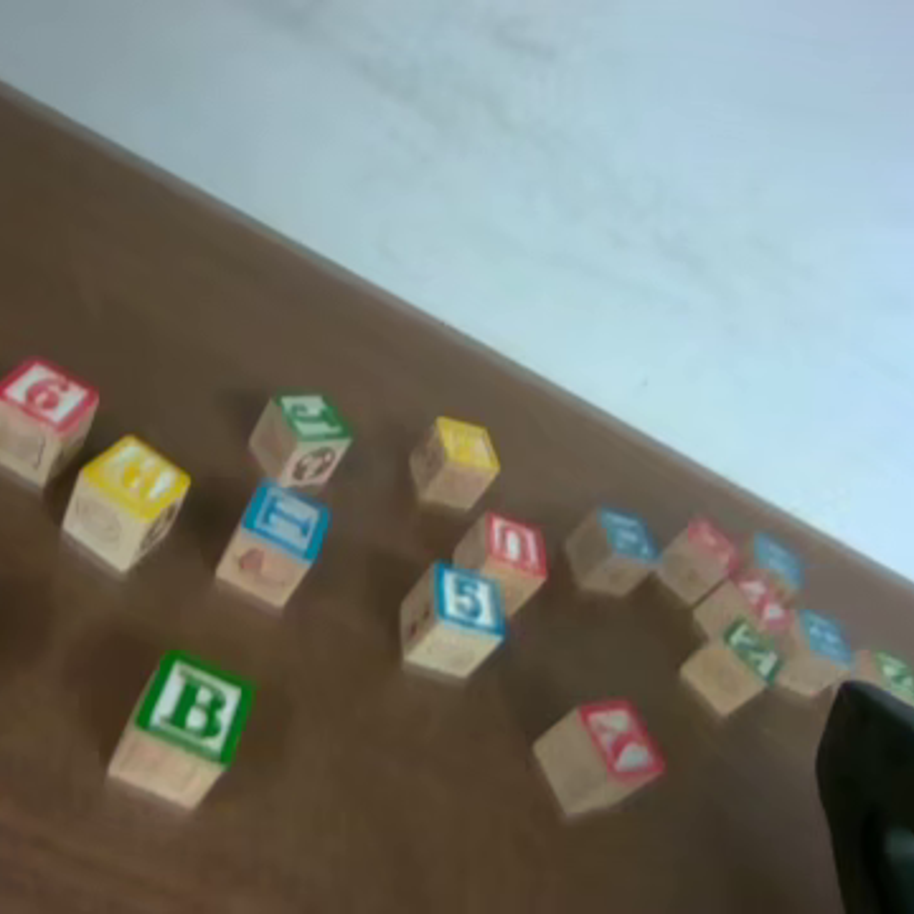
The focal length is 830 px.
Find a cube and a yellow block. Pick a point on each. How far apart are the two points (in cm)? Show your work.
Cube: at (39, 404), depth ≈ 30.2 cm
Yellow block: at (135, 473), depth ≈ 29.9 cm
Offset in the image plane ≈ 4.4 cm
Depth offset = 30.2 - 29.9 = 0.3 cm
Distance = sqrt(offset in the image plane^2 + depth offset^2) = sqrt(4.4^2 + 0.3^2) = 4.4 cm
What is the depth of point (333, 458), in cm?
37.4
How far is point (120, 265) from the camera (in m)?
0.439
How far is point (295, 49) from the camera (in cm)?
47.3
